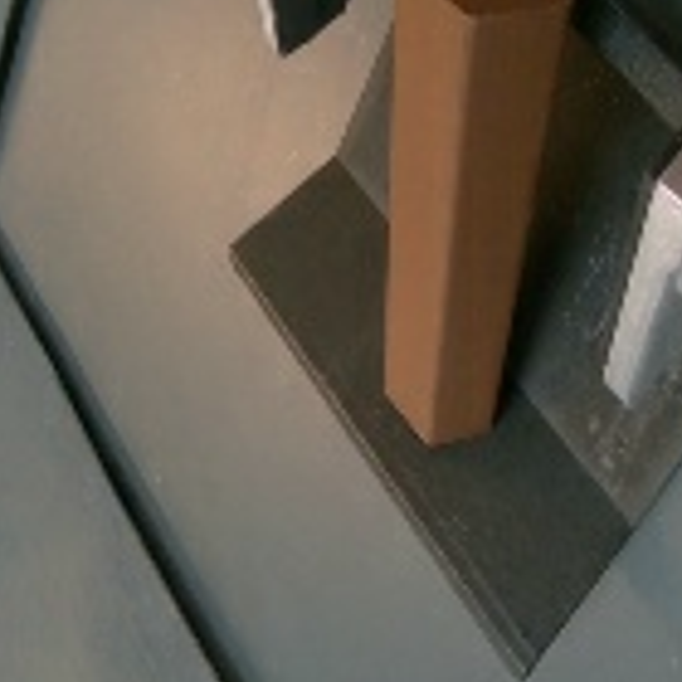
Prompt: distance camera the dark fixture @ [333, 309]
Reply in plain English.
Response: 21.4 centimetres or so.

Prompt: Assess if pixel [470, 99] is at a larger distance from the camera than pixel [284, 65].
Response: No

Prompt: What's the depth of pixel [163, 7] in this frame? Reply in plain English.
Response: It's roughly 28.7 centimetres from the lens.

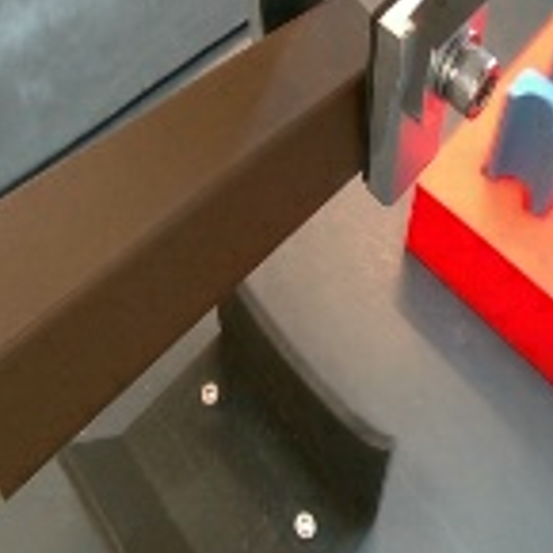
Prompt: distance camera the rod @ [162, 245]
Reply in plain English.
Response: 10.6 centimetres or so.

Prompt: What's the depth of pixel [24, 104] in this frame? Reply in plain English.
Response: It's roughly 41.7 centimetres from the lens.

